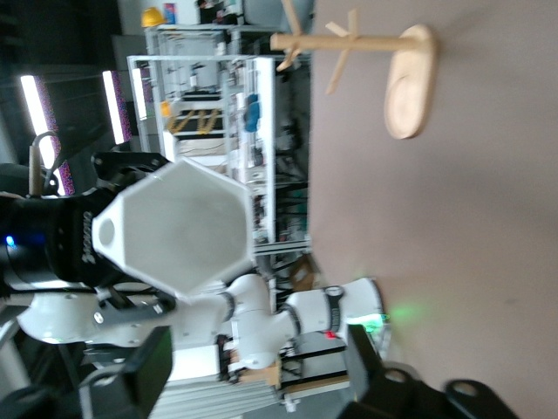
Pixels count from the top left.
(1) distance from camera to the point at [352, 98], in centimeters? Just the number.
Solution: 103.0
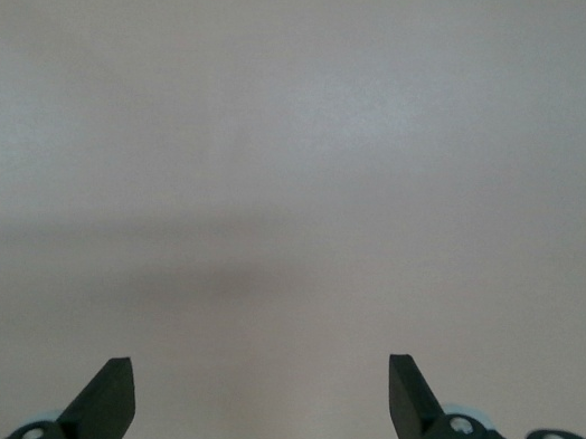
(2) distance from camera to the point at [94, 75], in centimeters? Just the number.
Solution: 60.7
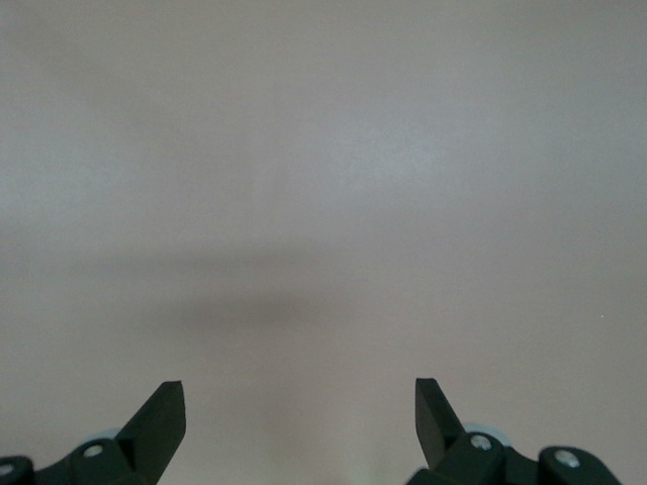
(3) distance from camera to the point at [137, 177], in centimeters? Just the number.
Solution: 62.3
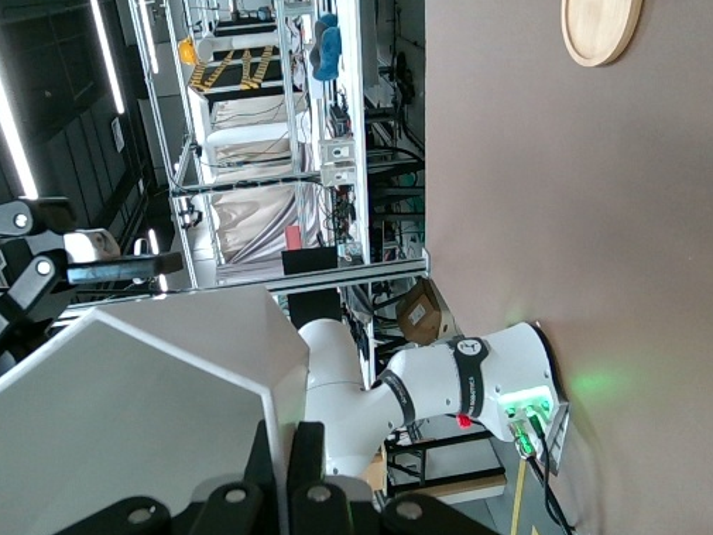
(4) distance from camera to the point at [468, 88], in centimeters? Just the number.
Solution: 110.6
